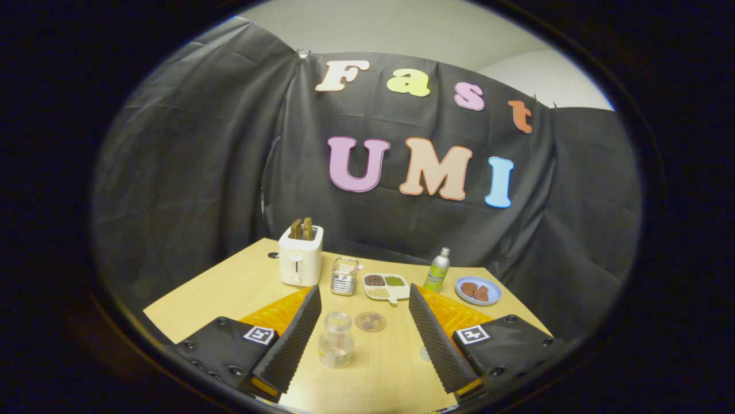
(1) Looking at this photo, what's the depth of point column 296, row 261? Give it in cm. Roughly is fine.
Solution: 46 cm.
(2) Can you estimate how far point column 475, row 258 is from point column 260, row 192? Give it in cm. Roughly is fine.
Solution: 122 cm.
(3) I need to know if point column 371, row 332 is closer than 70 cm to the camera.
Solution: Yes.
